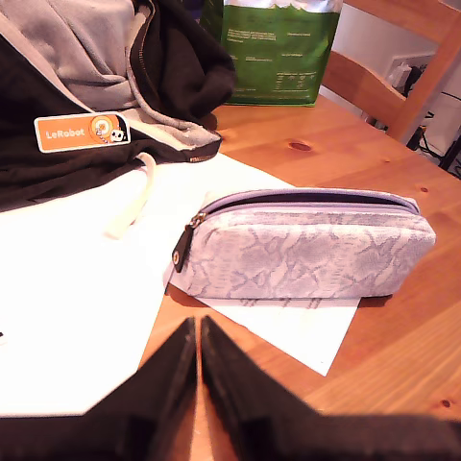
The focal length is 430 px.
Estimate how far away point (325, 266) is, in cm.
32.4
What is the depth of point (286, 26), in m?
0.560
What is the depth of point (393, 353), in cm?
33.1
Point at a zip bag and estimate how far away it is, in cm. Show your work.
Pixel: (307, 246)
Endpoints: (178, 243), (433, 243)
Apparent size = 433 - 178 = 255 px
Actual size ≈ 18.8 cm
Distance from the camera = focal length · actual size / apparent size = 430 · 18.8 / 255 = 31.7 cm
